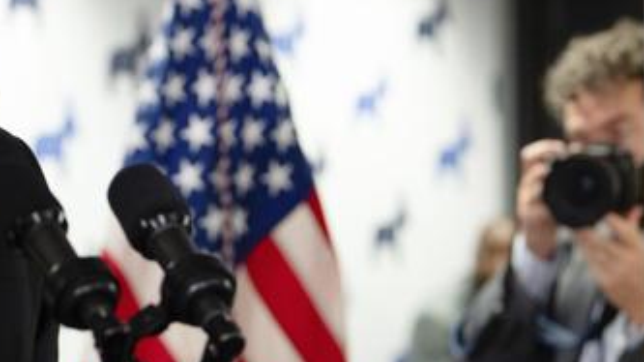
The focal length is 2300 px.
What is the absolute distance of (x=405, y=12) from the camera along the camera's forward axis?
10.3 m

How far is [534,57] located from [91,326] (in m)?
9.72

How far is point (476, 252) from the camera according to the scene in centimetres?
1038

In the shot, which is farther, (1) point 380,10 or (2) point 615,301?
(1) point 380,10

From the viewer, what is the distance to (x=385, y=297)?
400 inches

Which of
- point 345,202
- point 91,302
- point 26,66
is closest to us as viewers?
point 91,302

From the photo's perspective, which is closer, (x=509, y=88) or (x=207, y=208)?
(x=207, y=208)

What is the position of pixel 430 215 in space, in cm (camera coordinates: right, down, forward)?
(49, 16, 1050)

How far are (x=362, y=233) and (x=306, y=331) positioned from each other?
615cm

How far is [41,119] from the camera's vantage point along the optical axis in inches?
331

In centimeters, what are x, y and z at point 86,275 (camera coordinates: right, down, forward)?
(-14, 6, 141)

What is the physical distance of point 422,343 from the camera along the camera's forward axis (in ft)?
32.6

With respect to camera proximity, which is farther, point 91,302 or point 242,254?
point 242,254

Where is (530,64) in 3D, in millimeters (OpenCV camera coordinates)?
(997, -555, 11020)

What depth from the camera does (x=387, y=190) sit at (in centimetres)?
1021

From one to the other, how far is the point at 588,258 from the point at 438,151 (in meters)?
6.93

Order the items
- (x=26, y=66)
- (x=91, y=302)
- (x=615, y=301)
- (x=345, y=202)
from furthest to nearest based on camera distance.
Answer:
1. (x=345, y=202)
2. (x=26, y=66)
3. (x=615, y=301)
4. (x=91, y=302)

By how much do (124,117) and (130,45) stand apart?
277 mm

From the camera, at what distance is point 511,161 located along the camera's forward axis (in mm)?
11094

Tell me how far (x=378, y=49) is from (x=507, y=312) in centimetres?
619

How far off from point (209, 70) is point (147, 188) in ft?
8.04

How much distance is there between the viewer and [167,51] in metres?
3.96

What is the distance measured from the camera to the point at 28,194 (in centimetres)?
151
